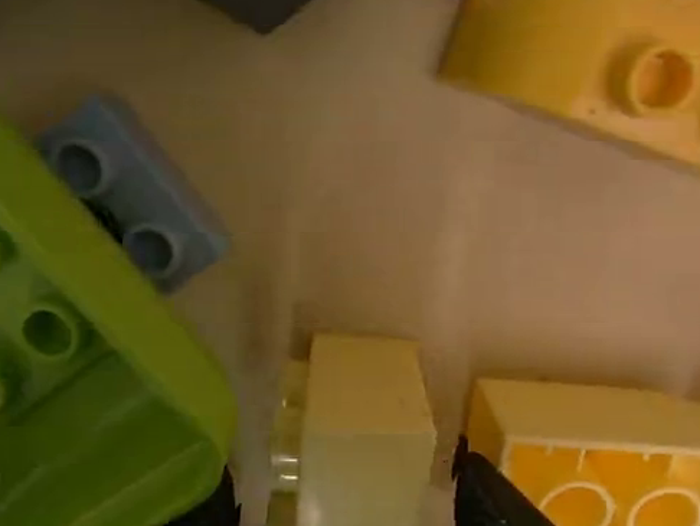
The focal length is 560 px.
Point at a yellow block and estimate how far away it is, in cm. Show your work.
Position in the image: (366, 509)
Opposite edges: (275, 476), (424, 485)
Size in the image = sqrt((424 - 275)**2 + (485 - 476)**2) = 149 px
Physical size ~ 2.3 cm
Distance from the camera = focal length * physical size / size in the image = 560 * 2.3 / 149 = 8.6 cm
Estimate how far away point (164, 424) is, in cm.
7.9
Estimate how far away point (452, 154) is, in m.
0.098
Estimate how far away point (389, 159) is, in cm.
9.9
